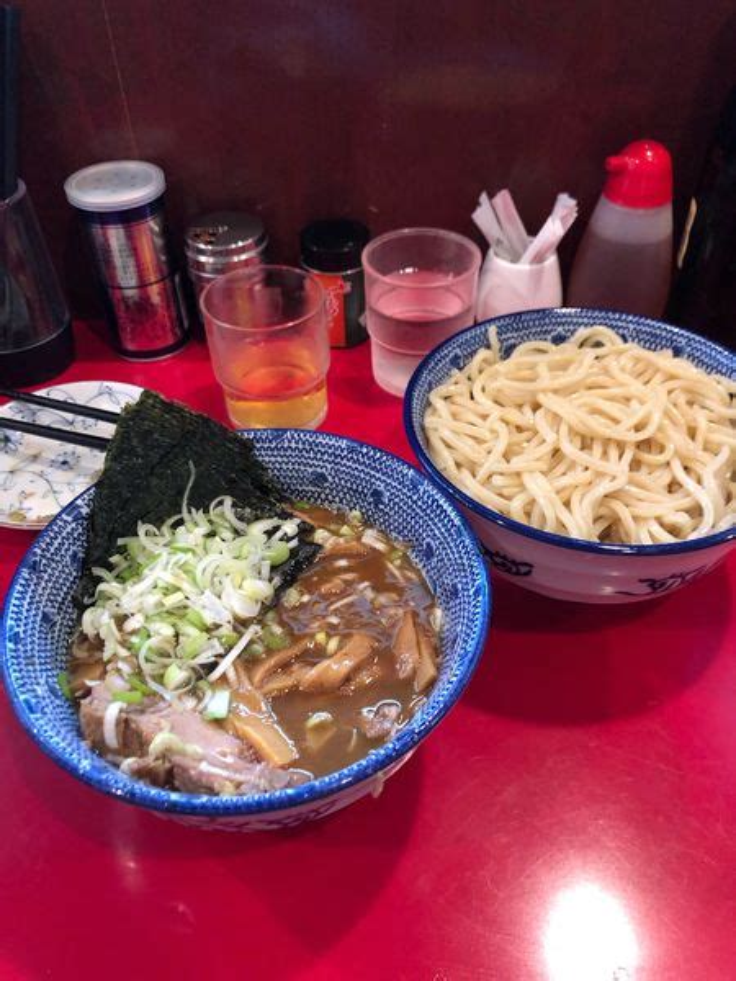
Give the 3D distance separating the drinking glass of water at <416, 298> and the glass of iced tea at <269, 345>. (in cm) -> 9.3 cm.
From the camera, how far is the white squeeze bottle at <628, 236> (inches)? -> 25.3 in.
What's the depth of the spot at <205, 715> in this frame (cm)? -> 46.5 cm.
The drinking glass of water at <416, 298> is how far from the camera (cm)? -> 66.0 cm.
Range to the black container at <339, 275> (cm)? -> 67.0 cm.
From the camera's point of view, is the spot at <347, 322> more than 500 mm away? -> Yes.
